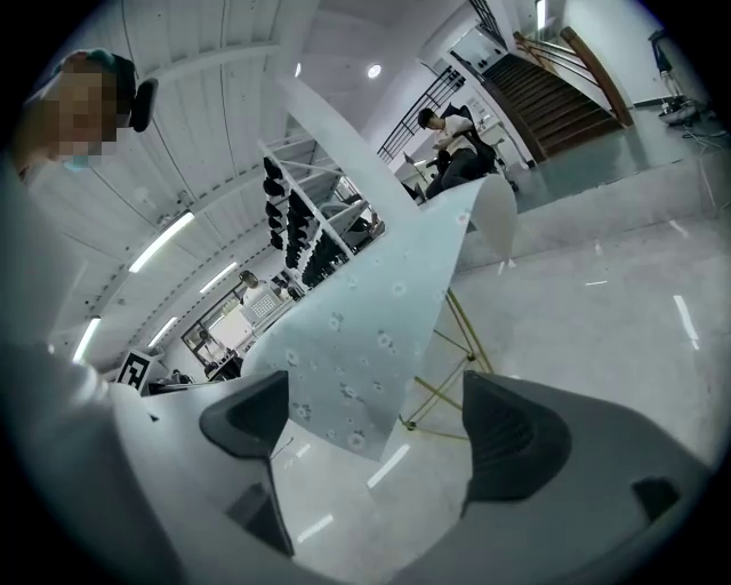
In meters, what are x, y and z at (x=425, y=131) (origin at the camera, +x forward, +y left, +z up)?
(4.920, -1.994, 5.801)

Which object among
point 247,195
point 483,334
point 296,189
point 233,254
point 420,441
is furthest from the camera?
point 233,254

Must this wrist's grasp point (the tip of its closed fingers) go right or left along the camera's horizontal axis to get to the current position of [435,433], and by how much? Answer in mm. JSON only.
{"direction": "right", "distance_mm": 248}

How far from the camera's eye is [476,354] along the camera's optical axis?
705mm

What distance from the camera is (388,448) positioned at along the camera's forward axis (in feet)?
1.88

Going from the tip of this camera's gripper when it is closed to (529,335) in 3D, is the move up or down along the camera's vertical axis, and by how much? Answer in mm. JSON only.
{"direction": "down", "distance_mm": 149}

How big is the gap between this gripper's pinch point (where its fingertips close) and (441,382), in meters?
0.80

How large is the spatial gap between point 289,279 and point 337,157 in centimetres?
462.8

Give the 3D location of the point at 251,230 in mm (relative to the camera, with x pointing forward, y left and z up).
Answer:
(3768, 3030, 1502)

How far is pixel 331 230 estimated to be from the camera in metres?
1.26

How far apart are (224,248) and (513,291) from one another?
5190mm

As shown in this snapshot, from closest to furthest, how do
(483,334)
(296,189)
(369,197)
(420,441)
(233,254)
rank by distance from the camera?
(420,441)
(483,334)
(296,189)
(369,197)
(233,254)

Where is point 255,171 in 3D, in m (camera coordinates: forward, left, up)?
(2.187, 1.885, 1.910)

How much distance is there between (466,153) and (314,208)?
1.47m

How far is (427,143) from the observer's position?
541.0 cm

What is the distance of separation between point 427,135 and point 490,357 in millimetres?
7529

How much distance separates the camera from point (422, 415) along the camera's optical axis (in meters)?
0.61

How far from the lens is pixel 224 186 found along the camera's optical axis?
6.422ft

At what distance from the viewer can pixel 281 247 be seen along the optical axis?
2.66 m

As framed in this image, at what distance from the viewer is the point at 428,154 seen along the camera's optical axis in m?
6.20

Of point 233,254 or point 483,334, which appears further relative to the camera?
point 233,254

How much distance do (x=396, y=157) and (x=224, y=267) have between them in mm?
7707

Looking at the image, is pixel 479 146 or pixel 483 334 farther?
pixel 479 146

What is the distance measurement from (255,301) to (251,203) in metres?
2.53

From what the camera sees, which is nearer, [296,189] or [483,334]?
[483,334]

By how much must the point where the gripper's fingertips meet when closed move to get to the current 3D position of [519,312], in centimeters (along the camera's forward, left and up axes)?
(61.3, -75.7, -6.5)

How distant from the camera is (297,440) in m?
0.92
